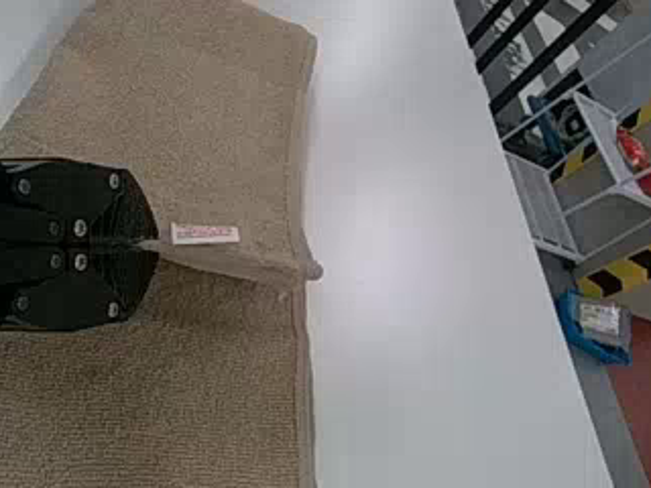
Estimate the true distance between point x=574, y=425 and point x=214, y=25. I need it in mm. Somewhere around 437 millimeters.
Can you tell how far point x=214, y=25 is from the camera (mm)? Its depth is about 354 millimeters.
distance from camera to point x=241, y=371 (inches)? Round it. Looks like 9 inches.
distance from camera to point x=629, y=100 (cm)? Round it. Somewhere near 214 centimeters.
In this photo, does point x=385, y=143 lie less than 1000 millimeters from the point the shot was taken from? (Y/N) Y
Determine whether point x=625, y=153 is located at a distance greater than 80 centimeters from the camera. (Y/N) Y
